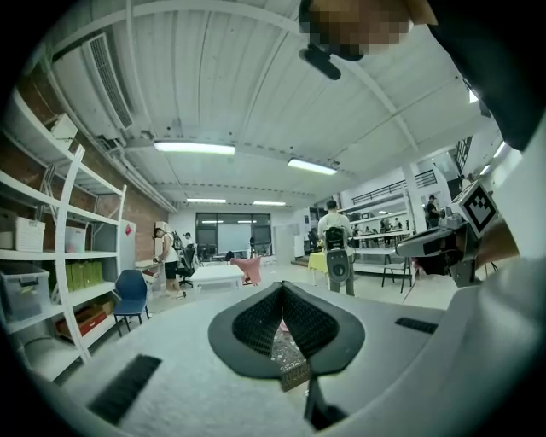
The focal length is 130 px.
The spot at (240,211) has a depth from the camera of 5.362 meters.
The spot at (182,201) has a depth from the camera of 4.426 meters.
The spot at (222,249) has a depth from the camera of 5.065 meters.
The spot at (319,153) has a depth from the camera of 2.538 meters.
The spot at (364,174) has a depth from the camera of 3.463 meters.
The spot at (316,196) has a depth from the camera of 5.181 meters.
